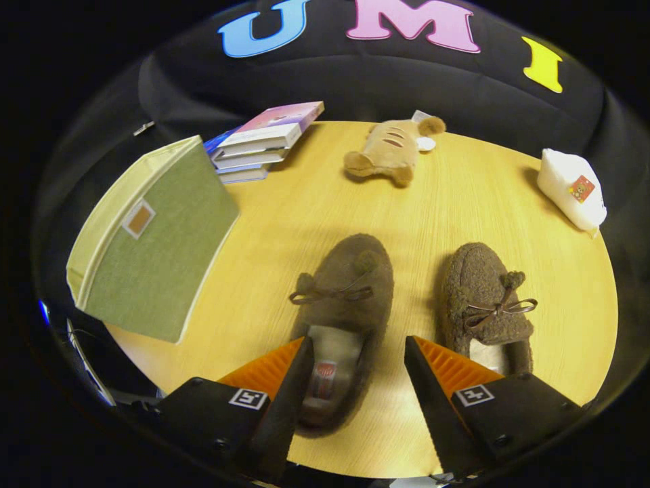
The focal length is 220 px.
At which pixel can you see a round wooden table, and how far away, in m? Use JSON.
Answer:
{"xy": [300, 224], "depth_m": 0.334}

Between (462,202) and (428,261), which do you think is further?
(462,202)

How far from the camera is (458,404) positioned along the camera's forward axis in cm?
4.9

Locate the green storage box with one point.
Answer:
(155, 251)

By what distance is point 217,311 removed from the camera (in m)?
0.274

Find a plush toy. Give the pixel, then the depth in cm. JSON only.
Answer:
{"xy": [392, 152], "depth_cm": 31.3}

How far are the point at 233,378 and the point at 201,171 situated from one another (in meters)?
0.287

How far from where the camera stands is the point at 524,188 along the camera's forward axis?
0.964 ft

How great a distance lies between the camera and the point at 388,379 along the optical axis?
0.605 feet

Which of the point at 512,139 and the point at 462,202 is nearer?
the point at 462,202

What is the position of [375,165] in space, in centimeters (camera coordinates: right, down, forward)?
(7.4, -14.0, 31.9)

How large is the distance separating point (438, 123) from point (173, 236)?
0.492 metres

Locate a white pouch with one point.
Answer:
(571, 186)

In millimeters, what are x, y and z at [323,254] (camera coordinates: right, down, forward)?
(-2, 16, 293)

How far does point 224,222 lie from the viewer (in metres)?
0.337

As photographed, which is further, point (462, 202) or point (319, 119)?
point (319, 119)

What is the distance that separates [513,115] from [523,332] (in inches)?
26.15

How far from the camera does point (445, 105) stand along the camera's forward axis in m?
0.427

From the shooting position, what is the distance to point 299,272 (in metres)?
0.285

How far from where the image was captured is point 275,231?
0.337 metres

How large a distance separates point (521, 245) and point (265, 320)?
14.96 inches
